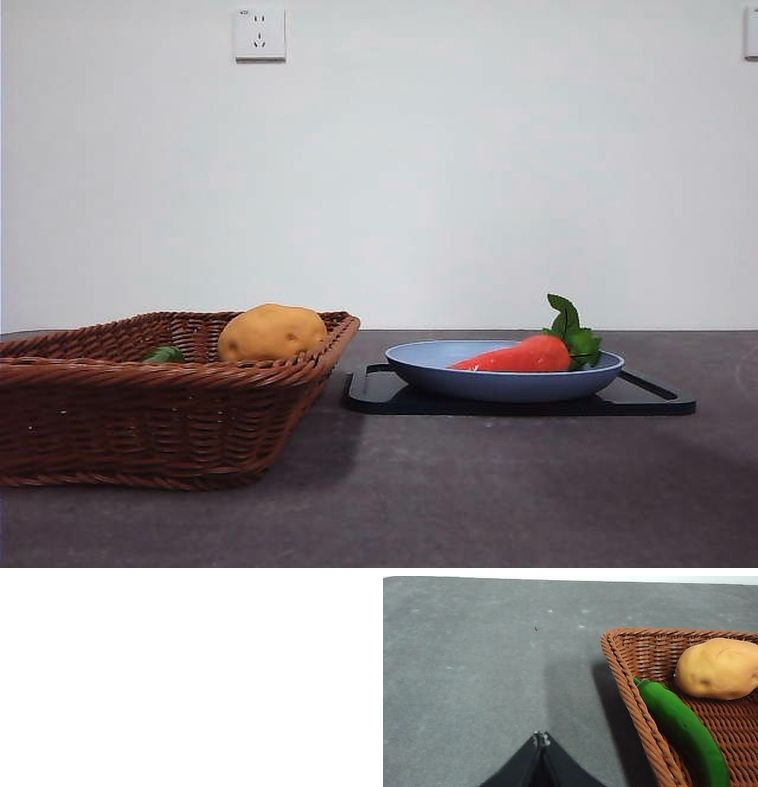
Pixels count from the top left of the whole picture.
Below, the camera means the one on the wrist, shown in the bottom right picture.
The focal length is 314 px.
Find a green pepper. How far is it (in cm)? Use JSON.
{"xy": [685, 734], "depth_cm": 26.2}
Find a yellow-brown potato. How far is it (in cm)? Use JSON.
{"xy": [718, 668], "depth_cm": 30.9}
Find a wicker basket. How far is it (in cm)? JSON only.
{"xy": [626, 668], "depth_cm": 29.1}
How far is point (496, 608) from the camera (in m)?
0.576
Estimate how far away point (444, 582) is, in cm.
69.5
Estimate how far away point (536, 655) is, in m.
0.437
